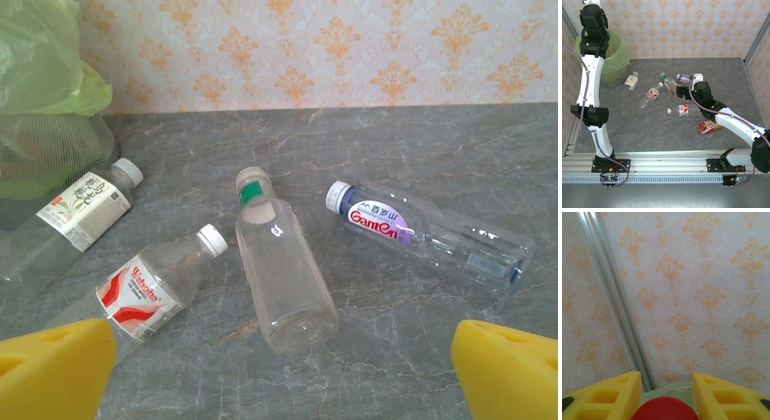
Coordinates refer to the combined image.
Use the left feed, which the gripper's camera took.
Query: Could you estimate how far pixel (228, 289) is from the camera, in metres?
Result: 0.349
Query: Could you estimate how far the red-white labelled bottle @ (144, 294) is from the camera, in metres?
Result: 0.296
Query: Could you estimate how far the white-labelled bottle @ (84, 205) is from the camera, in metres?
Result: 0.405
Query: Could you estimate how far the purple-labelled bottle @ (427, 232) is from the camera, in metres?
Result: 0.289
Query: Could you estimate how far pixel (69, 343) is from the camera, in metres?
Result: 0.076
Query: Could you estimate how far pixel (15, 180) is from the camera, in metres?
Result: 0.422
